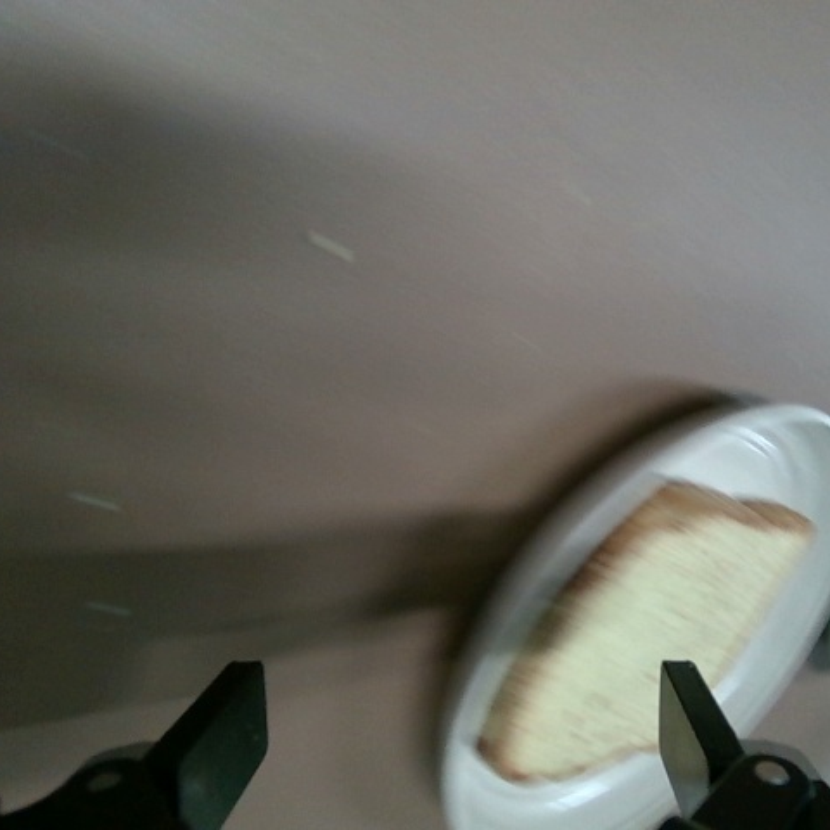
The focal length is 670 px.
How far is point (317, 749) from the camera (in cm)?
19.7
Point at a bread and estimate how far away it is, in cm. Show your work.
Position in the image: (649, 632)
Opposite edges: (518, 781), (754, 500)
Apparent size = √((754 - 518)² + (781 - 500)²) = 367 px
Real size ≈ 11.6 cm
Distance from the camera = focal length · real size / apparent size = 670 · 11.6 / 367 = 21.2 cm
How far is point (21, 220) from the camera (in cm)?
10.8
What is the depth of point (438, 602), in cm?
20.1
